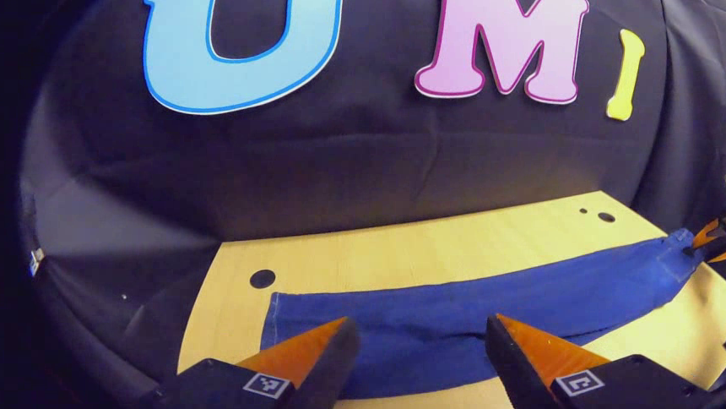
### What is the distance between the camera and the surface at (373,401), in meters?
Roughly 0.245 m.

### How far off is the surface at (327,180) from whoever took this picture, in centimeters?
Roughly 46.5 cm.

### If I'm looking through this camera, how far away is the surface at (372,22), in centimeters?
Roughly 28.2 cm.

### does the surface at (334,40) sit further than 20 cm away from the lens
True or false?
True.

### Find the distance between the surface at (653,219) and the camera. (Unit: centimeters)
Roughly 54.5 cm.

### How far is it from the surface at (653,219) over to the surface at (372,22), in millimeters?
Roughly 1128 mm.

